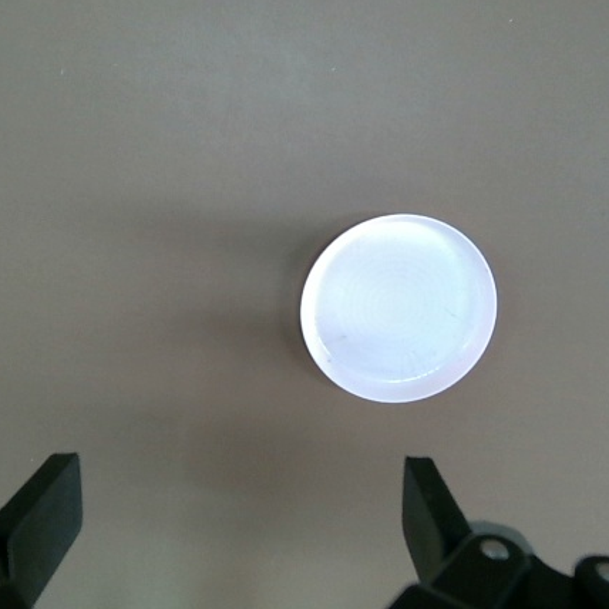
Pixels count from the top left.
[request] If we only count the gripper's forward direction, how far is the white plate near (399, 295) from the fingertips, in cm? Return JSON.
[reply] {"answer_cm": 37.2}
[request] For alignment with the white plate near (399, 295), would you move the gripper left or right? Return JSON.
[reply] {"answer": "right"}
